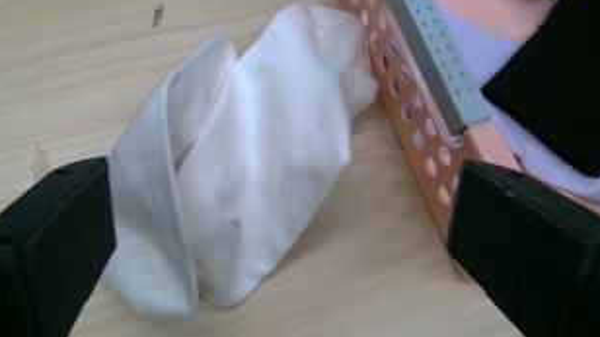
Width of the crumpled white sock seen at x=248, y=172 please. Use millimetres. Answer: About 91 millimeters.
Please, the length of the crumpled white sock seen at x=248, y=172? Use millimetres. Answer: About 177 millimeters.
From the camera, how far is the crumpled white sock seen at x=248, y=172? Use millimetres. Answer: About 192 millimeters.
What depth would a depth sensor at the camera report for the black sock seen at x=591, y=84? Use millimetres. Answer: About 229 millimeters.
